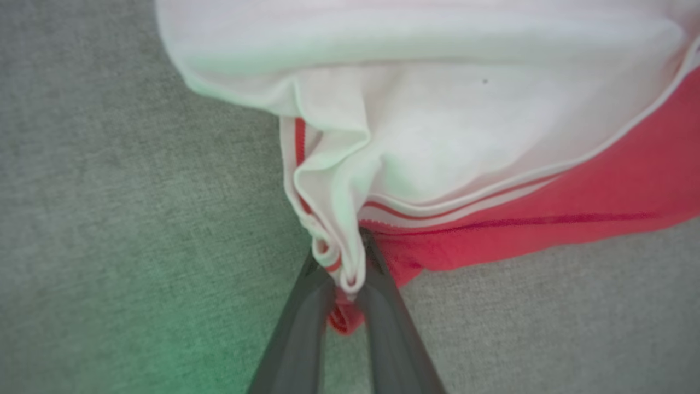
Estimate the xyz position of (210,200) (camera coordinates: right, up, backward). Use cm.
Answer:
(-4.3, -0.4, -8.4)

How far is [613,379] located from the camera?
0.10 m

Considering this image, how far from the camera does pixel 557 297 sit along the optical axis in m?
0.09

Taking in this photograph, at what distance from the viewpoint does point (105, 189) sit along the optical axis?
0.267ft

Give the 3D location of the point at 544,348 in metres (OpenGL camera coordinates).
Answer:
(0.073, -0.059, -0.095)

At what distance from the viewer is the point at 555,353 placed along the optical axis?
0.10m

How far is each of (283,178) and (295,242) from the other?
21 mm

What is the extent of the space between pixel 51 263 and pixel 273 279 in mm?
70

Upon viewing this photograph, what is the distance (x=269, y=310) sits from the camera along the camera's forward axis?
0.280 feet

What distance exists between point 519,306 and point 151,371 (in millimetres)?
125

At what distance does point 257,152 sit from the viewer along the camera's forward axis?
3.35 inches

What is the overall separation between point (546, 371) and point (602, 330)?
1.06 inches

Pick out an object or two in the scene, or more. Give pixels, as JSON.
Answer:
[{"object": "bunched white sleeve", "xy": [415, 126]}]

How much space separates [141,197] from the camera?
0.270 feet

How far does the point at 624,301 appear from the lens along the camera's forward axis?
0.10 m
